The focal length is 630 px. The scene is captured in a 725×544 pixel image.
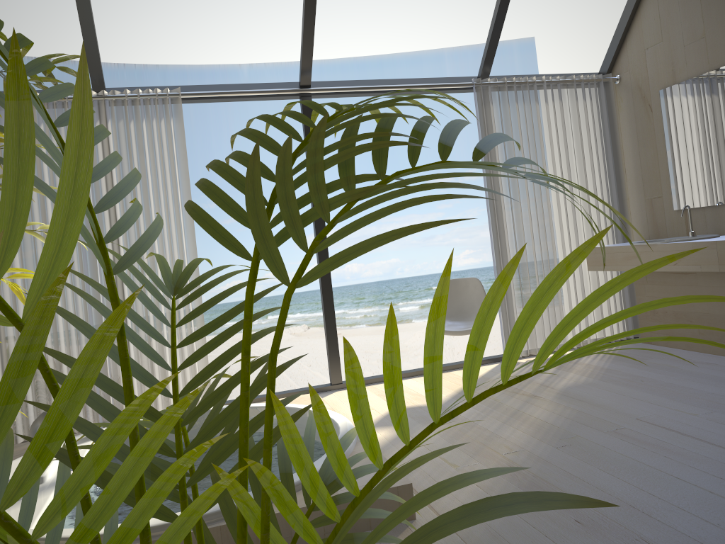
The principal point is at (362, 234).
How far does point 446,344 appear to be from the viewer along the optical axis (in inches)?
585

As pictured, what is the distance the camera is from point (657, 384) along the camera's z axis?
3.56 m

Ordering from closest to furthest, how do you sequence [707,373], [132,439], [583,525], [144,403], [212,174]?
[144,403] < [132,439] < [583,525] < [707,373] < [212,174]

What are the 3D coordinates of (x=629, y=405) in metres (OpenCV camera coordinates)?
(1.37, 0.88, 3.21)

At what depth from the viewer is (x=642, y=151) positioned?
477cm

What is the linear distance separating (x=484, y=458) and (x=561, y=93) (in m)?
3.14

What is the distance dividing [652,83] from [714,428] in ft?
9.10

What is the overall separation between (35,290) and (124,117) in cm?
382

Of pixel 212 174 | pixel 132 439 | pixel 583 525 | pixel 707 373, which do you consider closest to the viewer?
pixel 132 439

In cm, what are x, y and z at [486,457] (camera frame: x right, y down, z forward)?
(53, 95, 269)

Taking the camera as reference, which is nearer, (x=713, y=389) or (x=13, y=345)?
(x=713, y=389)

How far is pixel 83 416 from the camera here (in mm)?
3810

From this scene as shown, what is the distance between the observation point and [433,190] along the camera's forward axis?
1496 centimetres

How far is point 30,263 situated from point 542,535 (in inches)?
127

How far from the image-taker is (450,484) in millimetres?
473

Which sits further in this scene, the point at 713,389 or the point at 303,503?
the point at 713,389

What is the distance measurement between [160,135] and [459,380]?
2.52 meters

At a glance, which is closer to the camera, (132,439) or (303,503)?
(132,439)

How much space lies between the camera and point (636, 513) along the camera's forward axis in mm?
2024

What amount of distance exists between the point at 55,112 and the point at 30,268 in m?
0.95

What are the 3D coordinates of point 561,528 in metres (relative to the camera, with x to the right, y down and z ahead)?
(0.63, 0.93, 1.98)

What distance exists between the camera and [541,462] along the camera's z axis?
255 centimetres

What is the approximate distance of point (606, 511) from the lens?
2.06 meters
